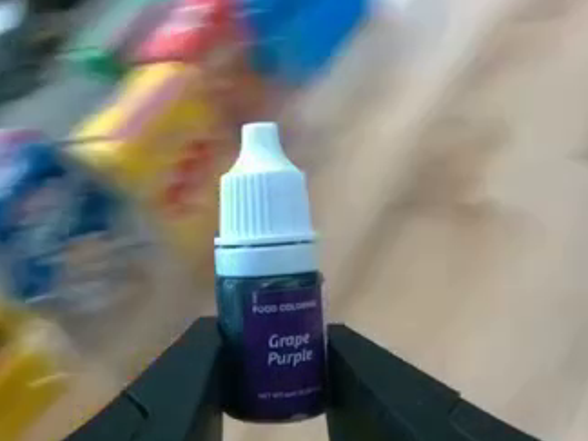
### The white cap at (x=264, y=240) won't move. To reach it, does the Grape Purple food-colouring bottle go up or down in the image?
Up.

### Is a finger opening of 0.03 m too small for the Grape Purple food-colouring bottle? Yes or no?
No.

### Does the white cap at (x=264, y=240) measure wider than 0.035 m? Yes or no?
No.

